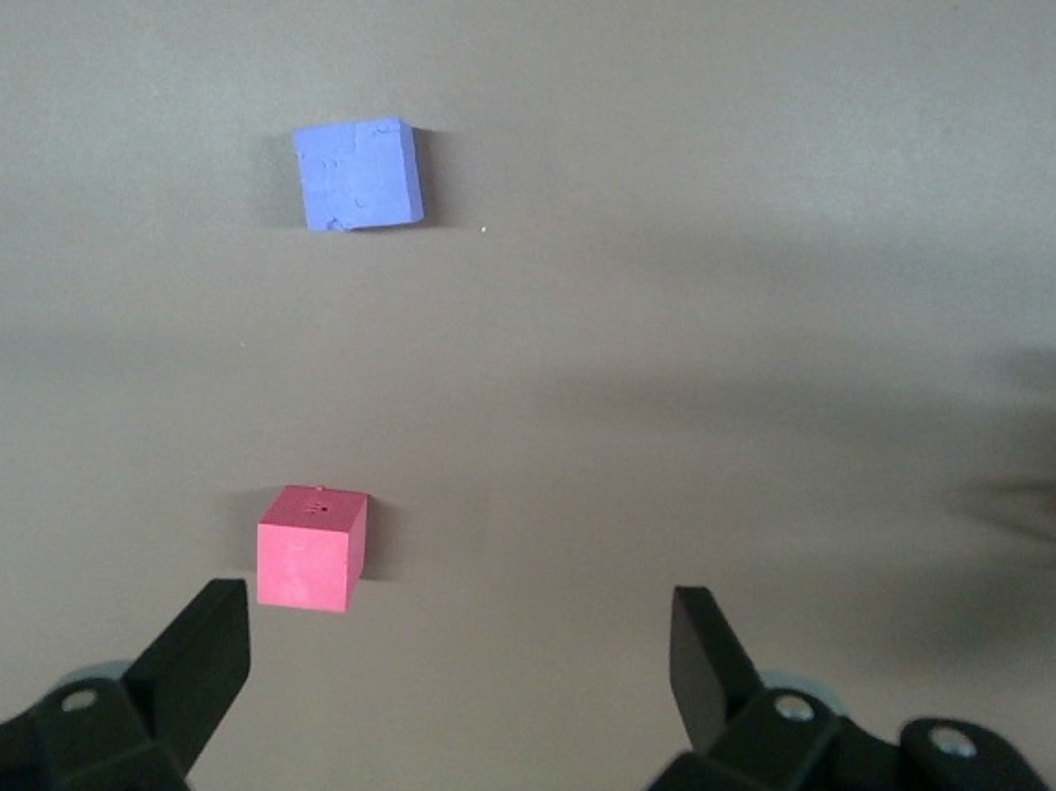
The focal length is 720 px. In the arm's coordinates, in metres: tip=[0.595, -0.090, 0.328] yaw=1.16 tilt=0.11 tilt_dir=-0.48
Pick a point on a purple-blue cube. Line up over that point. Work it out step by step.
Purple-blue cube: at (358, 165)
Going straight down, the gripper lands at: (494, 350)
Gap right in the picture ≈ -0.074 m
Gap up in the picture ≈ 0.122 m
Picture right, in the arm's axes = (cos(yaw), sin(yaw)) = (cos(1.16), sin(1.16)) = (0.399, 0.917)
Picture up, in the arm's axes = (-sin(yaw), cos(yaw)) = (-0.917, 0.399)
Move = gap right × picture right + gap up × picture up = -0.074 × (0.399, 0.917) + 0.122 × (-0.917, 0.399) = (-0.141, -0.019) m
Goal = tip + move = (0.595, -0.090) + (-0.141, -0.019) = (0.454, -0.109) m
Length of the move = √((-0.141)² + (-0.019)²) = 0.142 m
Lined up already (within 0.02 m)? 0.142 ≥ 0.02, so no
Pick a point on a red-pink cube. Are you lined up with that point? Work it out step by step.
Red-pink cube: at (312, 527)
Going straight down, the gripper lands at: (494, 350)
Gap right in the picture ≈ -0.120 m
Gap up in the picture ≈ -0.105 m
Picture right, in the arm's axes = (cos(yaw), sin(yaw)) = (cos(1.16), sin(1.16)) = (0.399, 0.917)
Picture up, in the arm's axes = (-sin(yaw), cos(yaw)) = (-0.917, 0.399)
Move = gap right × picture right + gap up × picture up = -0.120 × (0.399, 0.917) + (-0.105) × (-0.917, 0.399) = (0.048, -0.152) m
Goal = tip + move = (0.595, -0.090) + (0.048, -0.152) = (0.643, -0.242) m
Length of the move = √(0.048² + (-0.152)²) = 0.159 m
Lined up (within 0.02 m)? 0.159 ≥ 0.02, so no
